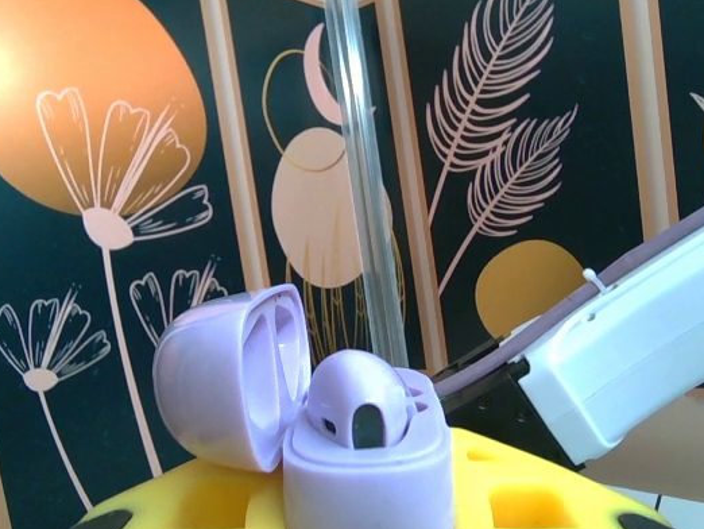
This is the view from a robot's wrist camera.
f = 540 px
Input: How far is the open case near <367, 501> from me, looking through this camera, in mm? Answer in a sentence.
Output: The open case near <367, 501> is at a depth of 56 millimeters.
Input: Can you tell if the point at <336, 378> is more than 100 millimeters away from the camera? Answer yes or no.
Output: no
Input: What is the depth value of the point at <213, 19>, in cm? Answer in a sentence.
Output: Relative to the camera, the point at <213, 19> sits at a depth of 68.5 centimeters.
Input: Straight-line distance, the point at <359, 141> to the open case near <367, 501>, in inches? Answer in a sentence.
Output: Going straight from the point at <359, 141> to the open case near <367, 501> covers 33.6 inches.
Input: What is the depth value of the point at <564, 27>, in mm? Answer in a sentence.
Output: The range from the camera to the point at <564, 27> is 680 millimeters.
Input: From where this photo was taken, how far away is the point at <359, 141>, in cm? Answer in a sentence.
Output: Measured from the camera, the point at <359, 141> is 87.7 centimeters away.
